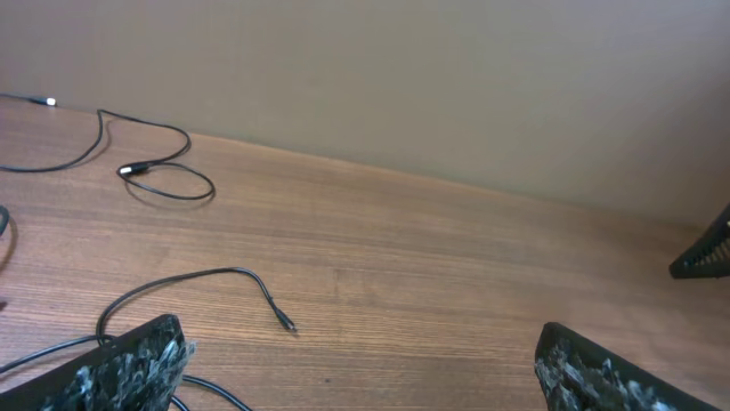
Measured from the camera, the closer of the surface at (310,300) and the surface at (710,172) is the surface at (310,300).
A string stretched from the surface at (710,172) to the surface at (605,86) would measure 14.1 inches.
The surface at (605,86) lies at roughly 24.6 inches from the camera.
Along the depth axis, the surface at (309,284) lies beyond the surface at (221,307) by 2.0 inches.
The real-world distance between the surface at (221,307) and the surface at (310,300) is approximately 3.0 inches.
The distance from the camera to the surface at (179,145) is 20.7 inches.
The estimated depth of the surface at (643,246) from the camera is 26.1 inches.
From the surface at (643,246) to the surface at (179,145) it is 31.4 inches.
